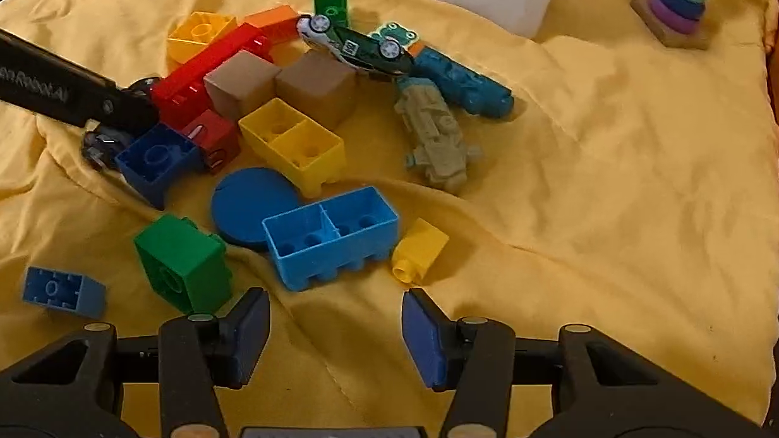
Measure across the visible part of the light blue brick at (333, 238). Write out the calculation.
Physical size ≈ 2.8 cm
Edge pixels: (322, 201), (344, 270)
Size in the image = sqrt((344 - 322)^2 + (270 - 201)^2) = 72 px
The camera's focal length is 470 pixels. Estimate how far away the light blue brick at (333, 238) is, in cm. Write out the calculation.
Distance = focal length * physical size / size in the image = 470 * 2.8 / 72 = 18.3 cm
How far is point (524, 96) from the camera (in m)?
0.247
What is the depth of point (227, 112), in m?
0.224
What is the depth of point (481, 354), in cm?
8.0
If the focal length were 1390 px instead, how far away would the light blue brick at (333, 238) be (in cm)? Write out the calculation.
Distance = focal length * physical size / size in the image = 1390 * 2.8 / 72 = 54.1 cm
